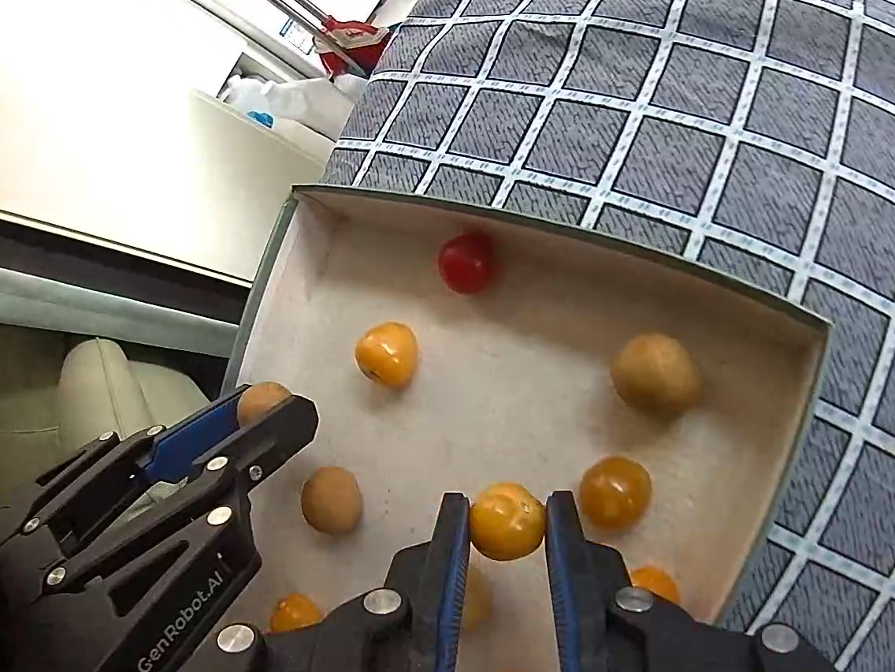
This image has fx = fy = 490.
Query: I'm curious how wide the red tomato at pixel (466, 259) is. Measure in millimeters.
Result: approx. 21 mm
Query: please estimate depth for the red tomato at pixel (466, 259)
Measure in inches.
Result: approx. 6.6 in
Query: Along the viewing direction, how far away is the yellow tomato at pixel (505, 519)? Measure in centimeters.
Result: approx. 11.8 cm
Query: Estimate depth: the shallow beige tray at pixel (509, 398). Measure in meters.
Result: approx. 0.173 m
